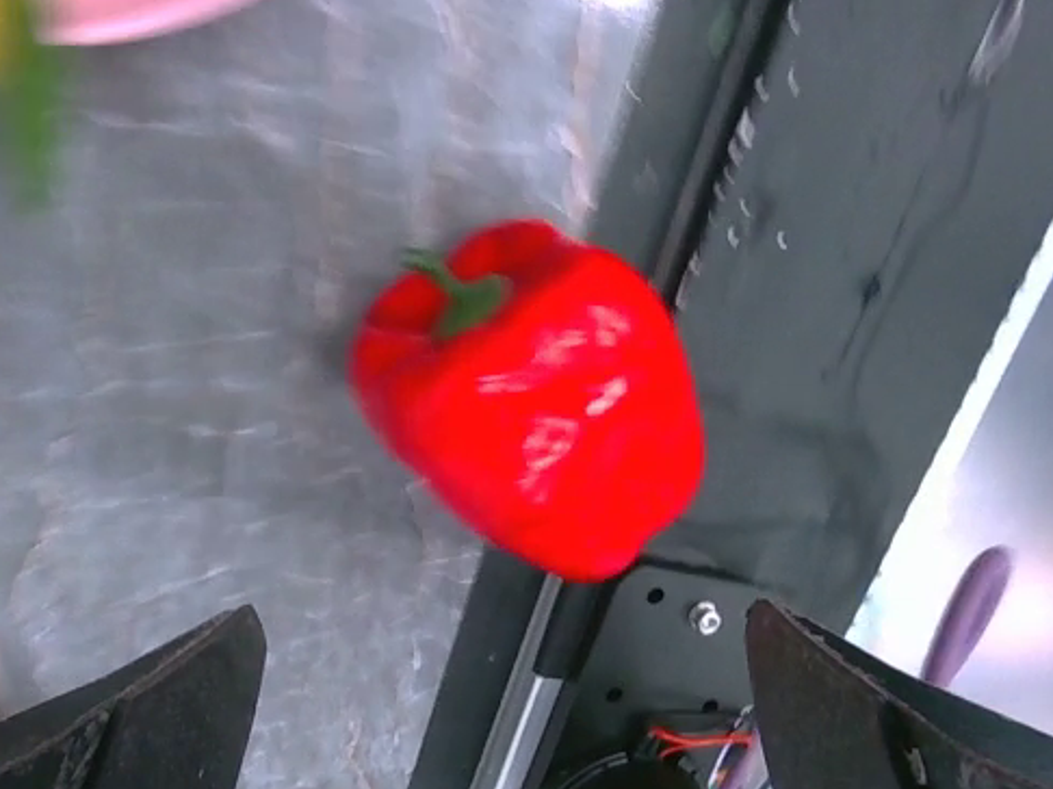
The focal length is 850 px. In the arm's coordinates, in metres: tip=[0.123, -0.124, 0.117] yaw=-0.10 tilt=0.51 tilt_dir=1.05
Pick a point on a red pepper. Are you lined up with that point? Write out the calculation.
Red pepper: at (536, 395)
Going straight down, the gripper lands at: (457, 515)
Error right in the image ≈ 0.017 m
Error up in the image ≈ 0.028 m
Image right, in the arm's axes = (cos(yaw), sin(yaw)) = (cos(-0.10), sin(-0.10)) = (0.995, -0.100)
Image up, in the arm's axes = (-sin(yaw), cos(yaw)) = (0.100, 0.995)
Move = error right * image right + error up * image up = 0.017 * (0.995, -0.100) + 0.028 * (0.100, 0.995) = (0.020, 0.026) m
New position = tip + move = (0.123, -0.124) + (0.020, 0.026) = (0.143, -0.098) m
Distance to move = sqrt(0.020^2 + 0.026^2) = 0.033 m
Lined up (within 0.02 m)? 0.033 >= 0.02, so no
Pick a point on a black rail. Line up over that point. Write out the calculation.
Black rail: at (783, 274)
Going straight down, the gripper lands at: (457, 515)
Error right in the image ≈ 0.110 m
Error up in the image ≈ 0.041 m
Image right, in the arm's axes = (cos(yaw), sin(yaw)) = (cos(-0.10), sin(-0.10)) = (0.995, -0.100)
Image up, in the arm's axes = (-sin(yaw), cos(yaw)) = (0.100, 0.995)
Move = error right * image right + error up * image up = 0.110 * (0.995, -0.100) + 0.041 * (0.100, 0.995) = (0.114, 0.030) m
New position = tip + move = (0.123, -0.124) + (0.114, 0.030) = (0.237, -0.094) m
Distance to move = sqrt(0.114^2 + 0.030^2) = 0.118 m
Lined up already (within 0.02 m)? 0.118 >= 0.02, so no
